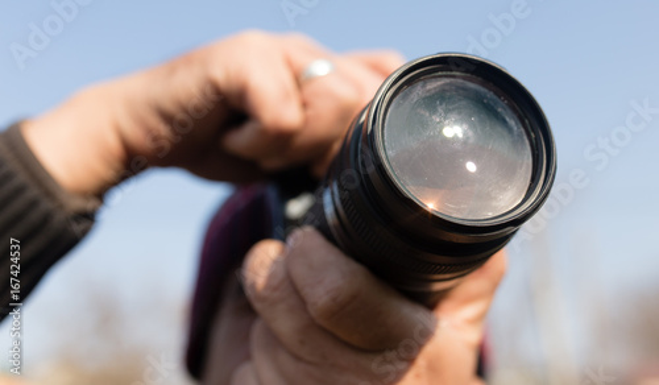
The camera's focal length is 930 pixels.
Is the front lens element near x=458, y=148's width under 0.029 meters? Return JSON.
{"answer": false}
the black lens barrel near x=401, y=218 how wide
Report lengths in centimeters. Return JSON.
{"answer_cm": 8}
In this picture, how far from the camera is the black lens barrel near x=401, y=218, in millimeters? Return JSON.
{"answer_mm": 395}
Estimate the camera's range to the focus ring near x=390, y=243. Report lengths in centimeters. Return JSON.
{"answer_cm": 41}
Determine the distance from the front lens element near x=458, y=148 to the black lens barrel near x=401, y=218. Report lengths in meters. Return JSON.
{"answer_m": 0.04}
